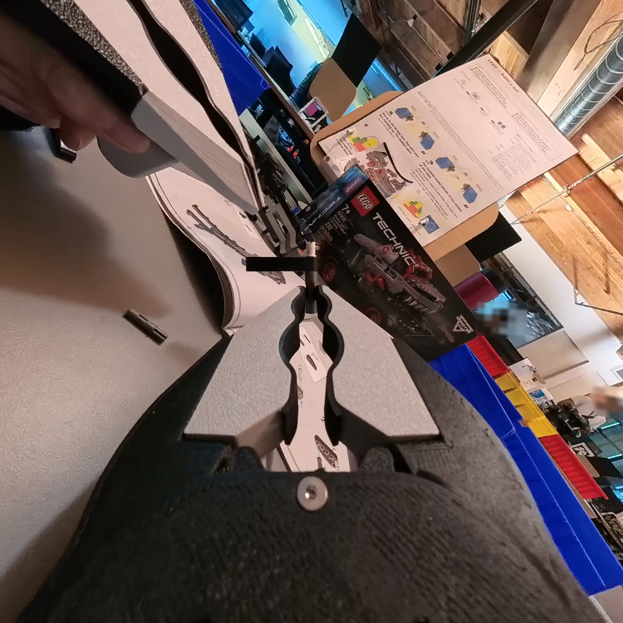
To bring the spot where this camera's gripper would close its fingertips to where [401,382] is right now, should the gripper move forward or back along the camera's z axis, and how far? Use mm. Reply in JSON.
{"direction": "back", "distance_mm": 75}

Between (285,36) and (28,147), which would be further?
(285,36)

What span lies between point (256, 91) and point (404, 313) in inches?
18.80

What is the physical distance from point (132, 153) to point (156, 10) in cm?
5.5

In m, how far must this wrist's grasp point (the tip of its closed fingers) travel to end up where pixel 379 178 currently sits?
0.433

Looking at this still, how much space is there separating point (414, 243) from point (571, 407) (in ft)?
7.887

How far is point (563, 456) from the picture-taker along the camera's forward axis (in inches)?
59.78

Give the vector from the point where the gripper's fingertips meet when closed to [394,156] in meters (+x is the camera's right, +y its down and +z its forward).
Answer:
(0.159, -0.283, 0.347)

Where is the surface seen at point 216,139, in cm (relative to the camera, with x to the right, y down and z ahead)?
(-4.2, -7.7, 11.7)

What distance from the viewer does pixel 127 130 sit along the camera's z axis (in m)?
0.108

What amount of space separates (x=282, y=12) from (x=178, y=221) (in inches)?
271.04

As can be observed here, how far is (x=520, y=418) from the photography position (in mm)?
528

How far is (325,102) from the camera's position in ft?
5.977

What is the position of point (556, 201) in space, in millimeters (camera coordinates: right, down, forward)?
(4551, -2036, 4845)

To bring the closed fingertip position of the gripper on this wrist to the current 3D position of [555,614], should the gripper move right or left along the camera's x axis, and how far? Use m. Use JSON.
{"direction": "right", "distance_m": 0.035}

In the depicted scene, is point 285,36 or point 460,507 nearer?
point 460,507

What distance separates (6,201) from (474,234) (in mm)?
568

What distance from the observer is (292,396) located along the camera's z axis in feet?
0.240

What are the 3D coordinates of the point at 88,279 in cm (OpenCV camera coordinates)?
(-11.4, -1.6, 13.4)

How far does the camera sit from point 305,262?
143 mm

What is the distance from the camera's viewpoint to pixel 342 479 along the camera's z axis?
52 mm

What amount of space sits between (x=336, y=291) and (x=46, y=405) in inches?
13.66

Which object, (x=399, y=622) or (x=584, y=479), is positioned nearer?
(x=399, y=622)

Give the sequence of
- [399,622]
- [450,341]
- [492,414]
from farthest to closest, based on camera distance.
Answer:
[450,341] → [492,414] → [399,622]

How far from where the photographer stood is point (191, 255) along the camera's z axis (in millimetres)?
207

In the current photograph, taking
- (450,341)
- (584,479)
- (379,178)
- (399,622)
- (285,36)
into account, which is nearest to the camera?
(399,622)

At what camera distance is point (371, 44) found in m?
1.551
